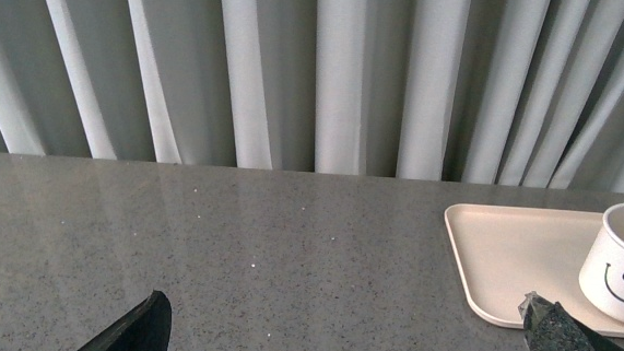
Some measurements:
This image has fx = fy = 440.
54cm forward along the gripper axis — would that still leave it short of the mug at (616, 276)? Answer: no
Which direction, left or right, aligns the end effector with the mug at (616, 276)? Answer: right
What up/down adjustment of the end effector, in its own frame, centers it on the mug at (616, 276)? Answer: down 17.9cm
